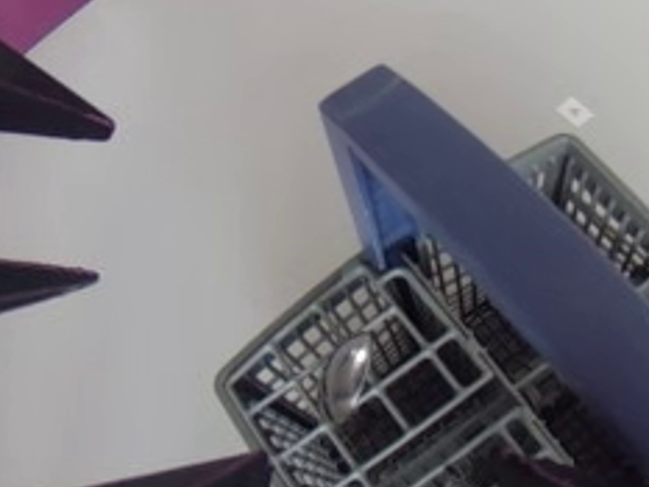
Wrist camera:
* **pixel (x=566, y=112) depth value:** 34.7 cm
* **Distance (pixel (x=246, y=129), pixel (x=215, y=157)):** 2.6 cm
* **depth excess of pixel (x=215, y=157) over pixel (x=343, y=399):** 20.9 cm
* **foreground pick, pixel (x=399, y=474) vs pixel (x=246, y=129):** pixel (x=399, y=474)
* **distance from camera to pixel (x=79, y=357):** 35.5 cm
